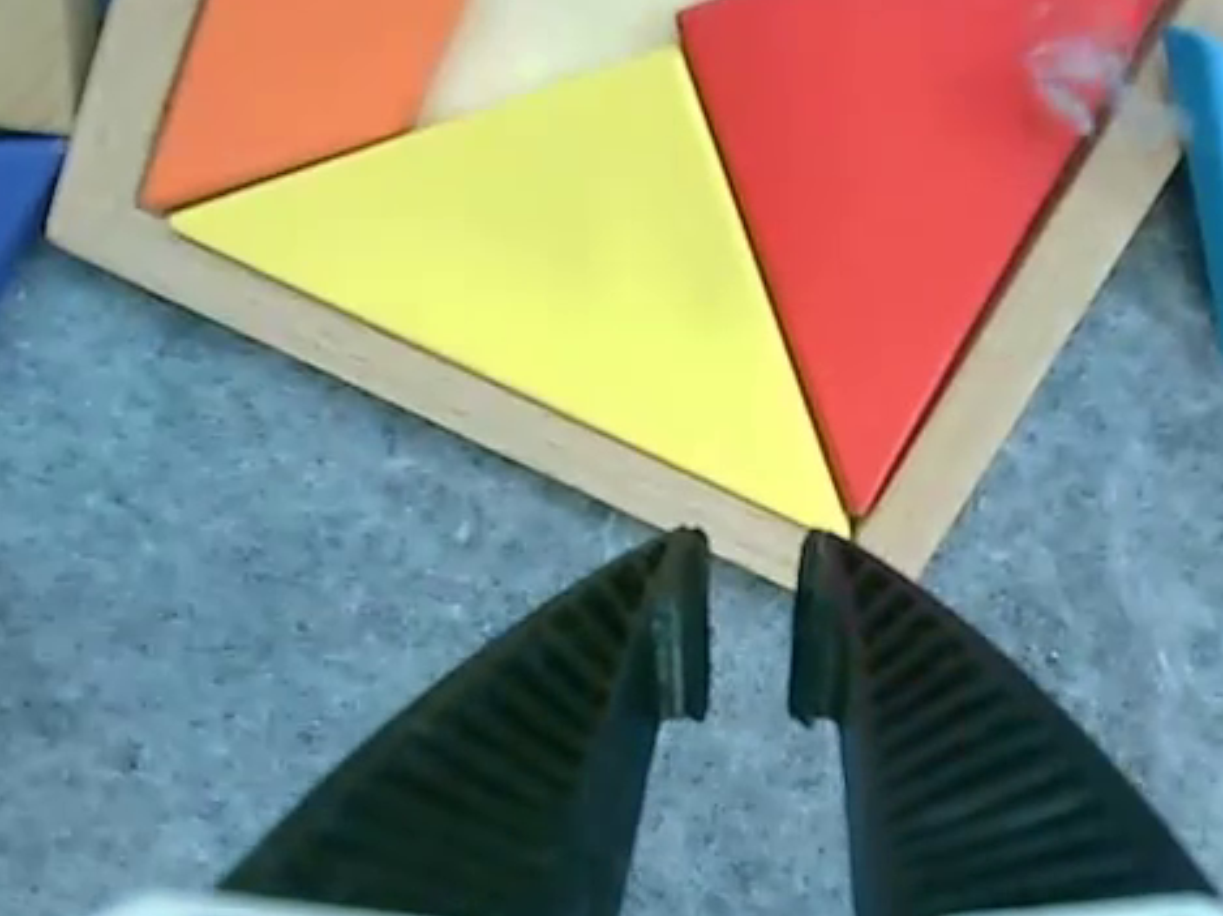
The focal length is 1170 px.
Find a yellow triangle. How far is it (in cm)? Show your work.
Pixel: (551, 238)
Endpoints: (504, 383), (660, 50)
Apparent size = √((660 − 504)² + (383 − 50)²) = 368 px
Real size ≈ 4.6 cm
Depth = focal length × real size ÷ apparent size = 1170 × 4.6 ÷ 368 = 14.6 cm
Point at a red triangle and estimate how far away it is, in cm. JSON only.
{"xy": [898, 90], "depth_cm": 13.7}
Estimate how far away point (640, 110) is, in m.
0.14
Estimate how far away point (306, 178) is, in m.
0.14
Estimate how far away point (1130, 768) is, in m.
0.18
